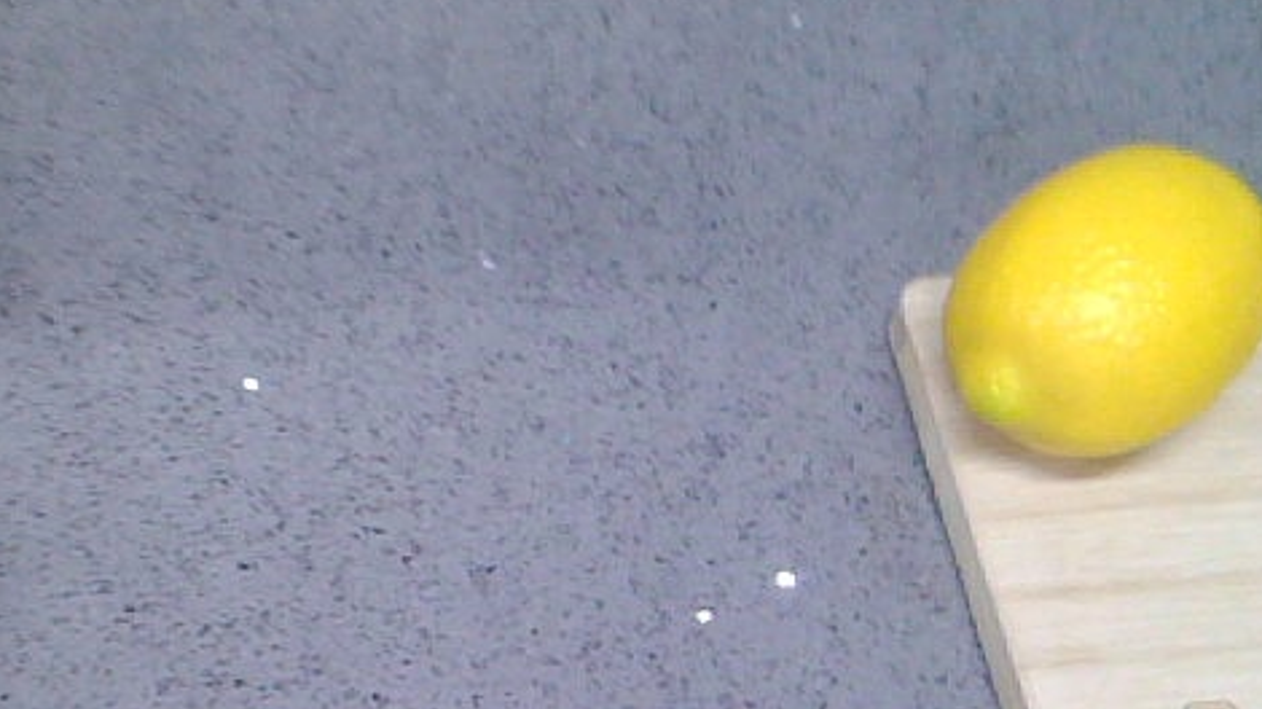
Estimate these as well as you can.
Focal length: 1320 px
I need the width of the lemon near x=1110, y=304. 80 mm
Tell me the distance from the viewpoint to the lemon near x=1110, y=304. 296 mm
